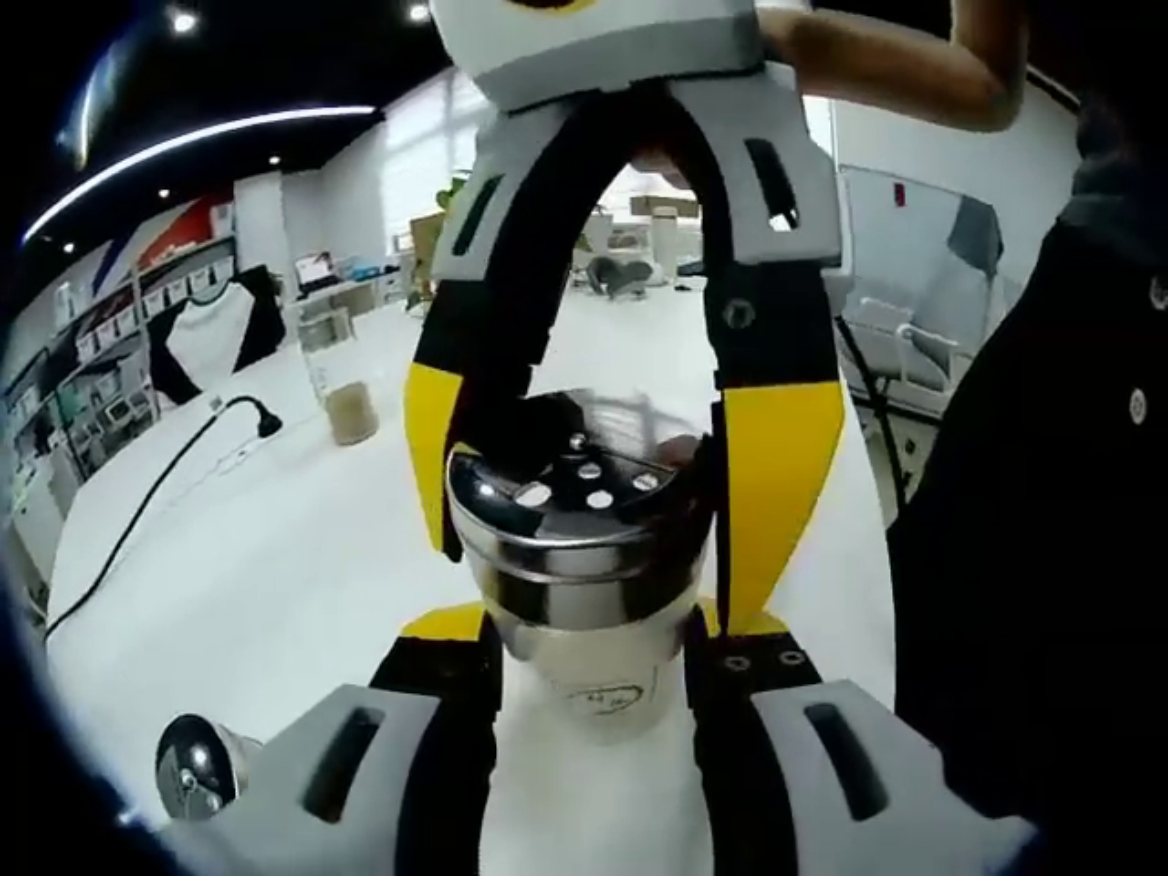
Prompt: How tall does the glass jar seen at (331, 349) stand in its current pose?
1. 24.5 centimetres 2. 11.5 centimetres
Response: 2.

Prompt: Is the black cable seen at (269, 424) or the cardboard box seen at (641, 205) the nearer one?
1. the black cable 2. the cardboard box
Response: 1.

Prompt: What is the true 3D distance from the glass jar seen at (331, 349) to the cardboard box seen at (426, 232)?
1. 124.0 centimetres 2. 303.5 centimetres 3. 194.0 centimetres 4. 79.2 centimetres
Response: 4.

